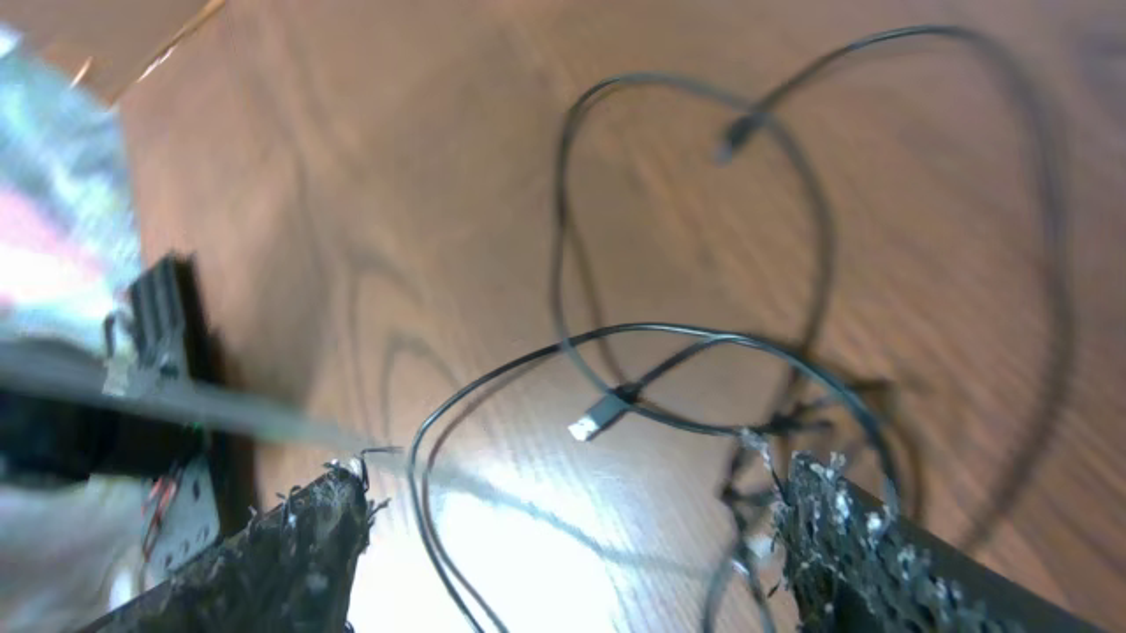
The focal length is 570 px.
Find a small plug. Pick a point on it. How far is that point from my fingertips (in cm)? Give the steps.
Where the fingertips would meet: at (556, 523), depth ~ 9.5 cm
Small plug: at (611, 407), depth ~ 36.0 cm
Ahead = object depth - fingertip depth = 36.0 - 9.5 = 26.5 cm
Right of the fingertips ~ 3.4 cm
Down from the fingertips ~ 2.4 cm
Total distance = sqrt(ahead**2 + right**2 + down**2) = sqrt(26.5**2 + 3.4**2 + 2.4**2) = 26.8 cm
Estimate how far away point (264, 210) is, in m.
0.56
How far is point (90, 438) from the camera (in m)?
0.38
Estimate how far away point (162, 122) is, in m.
0.69
